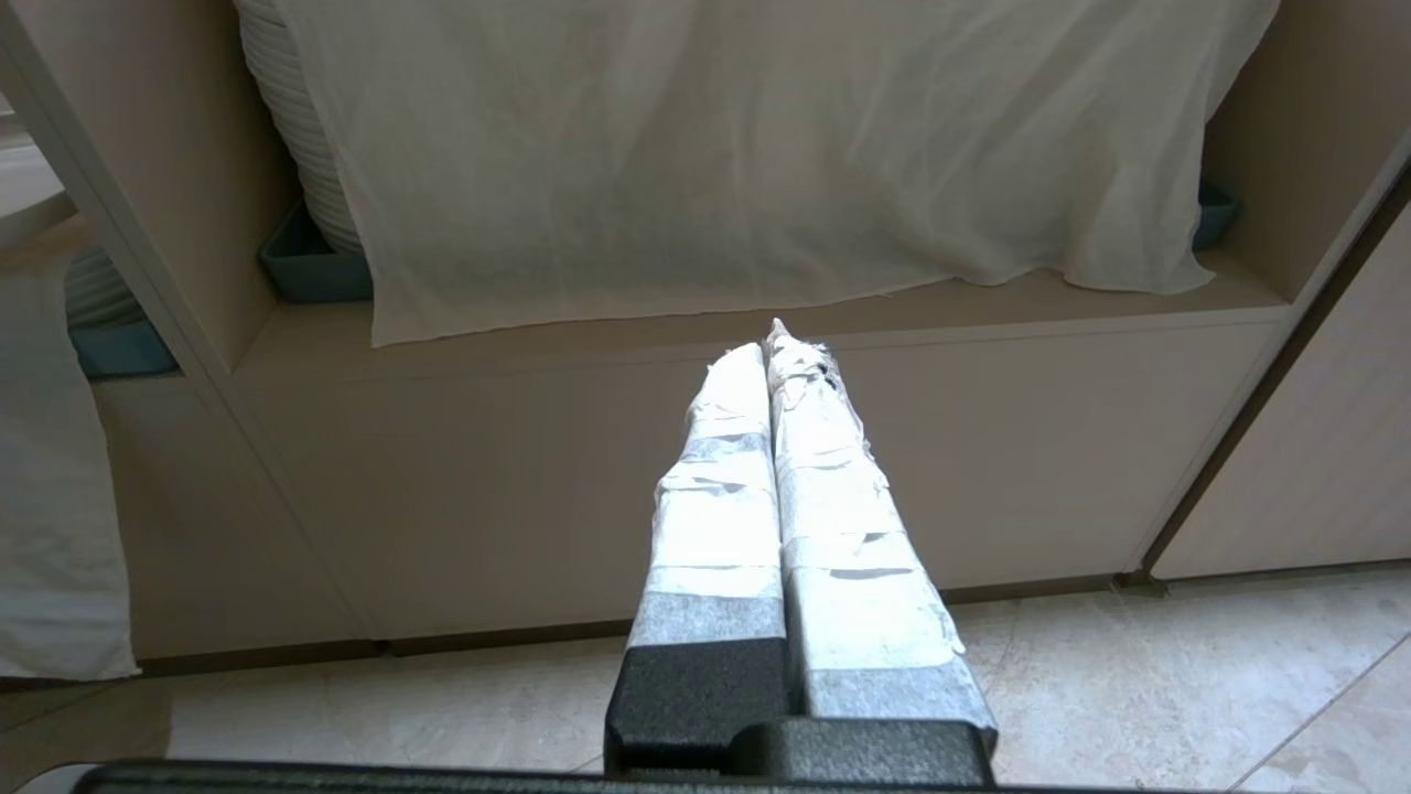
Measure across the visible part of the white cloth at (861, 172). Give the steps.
Physical size ≈ 64.5 cm
Edges: (340, 172), (1198, 172)
Apparent size = 1198 − 340 = 858 px
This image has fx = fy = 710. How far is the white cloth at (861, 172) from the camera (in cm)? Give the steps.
Distance = focal length × physical size / apparent size = 710 × 64.5 / 858 = 53.4 cm
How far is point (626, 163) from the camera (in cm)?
52.8
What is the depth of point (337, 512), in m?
0.618
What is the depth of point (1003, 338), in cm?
55.3
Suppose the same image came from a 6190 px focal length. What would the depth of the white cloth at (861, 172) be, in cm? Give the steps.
Distance = focal length × physical size / apparent size = 6190 × 64.5 / 858 = 465.3 cm
